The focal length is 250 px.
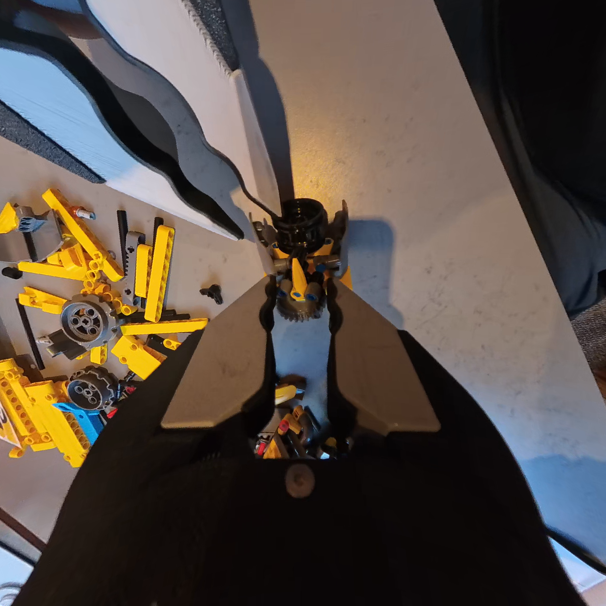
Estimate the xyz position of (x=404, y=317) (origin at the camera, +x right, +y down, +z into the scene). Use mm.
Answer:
(74, 11, 185)

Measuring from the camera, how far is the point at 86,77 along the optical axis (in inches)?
3.34

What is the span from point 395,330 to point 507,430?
7.78 inches

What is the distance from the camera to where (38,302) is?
20.2 centimetres

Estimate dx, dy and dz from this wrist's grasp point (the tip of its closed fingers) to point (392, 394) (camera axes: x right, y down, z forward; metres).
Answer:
(0.025, 0.040, -0.081)

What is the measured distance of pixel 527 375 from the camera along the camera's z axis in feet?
0.625

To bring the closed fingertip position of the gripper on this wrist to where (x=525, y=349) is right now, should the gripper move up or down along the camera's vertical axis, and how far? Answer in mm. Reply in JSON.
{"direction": "down", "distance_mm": 49}

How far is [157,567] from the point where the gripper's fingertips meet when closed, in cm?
12.8

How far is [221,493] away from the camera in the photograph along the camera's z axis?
0.048 meters

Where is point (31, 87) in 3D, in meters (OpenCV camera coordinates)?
(-0.087, -0.069, 0.081)

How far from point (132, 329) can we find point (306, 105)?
198 millimetres

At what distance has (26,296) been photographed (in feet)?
0.646

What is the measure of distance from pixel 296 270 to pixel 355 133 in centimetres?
9.5

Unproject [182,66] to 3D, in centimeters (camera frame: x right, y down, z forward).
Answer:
(-3.8, -7.5, 8.1)

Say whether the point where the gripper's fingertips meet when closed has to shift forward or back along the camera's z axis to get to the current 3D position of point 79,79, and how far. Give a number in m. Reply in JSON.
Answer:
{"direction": "back", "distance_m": 0.070}

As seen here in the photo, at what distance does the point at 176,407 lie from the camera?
6.7 cm

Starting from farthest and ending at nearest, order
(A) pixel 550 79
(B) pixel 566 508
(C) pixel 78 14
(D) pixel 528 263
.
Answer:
(B) pixel 566 508 → (A) pixel 550 79 → (D) pixel 528 263 → (C) pixel 78 14

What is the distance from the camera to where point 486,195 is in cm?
15.7

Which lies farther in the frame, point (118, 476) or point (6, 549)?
point (6, 549)

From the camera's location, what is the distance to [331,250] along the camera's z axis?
15.0 centimetres

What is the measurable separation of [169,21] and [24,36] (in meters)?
0.045

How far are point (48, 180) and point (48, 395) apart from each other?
17.0cm

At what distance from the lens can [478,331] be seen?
18.4 centimetres

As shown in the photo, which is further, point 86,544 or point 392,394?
point 392,394

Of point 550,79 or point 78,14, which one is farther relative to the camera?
point 550,79

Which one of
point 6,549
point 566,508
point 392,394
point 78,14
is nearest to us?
point 392,394

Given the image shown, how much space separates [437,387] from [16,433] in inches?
13.39
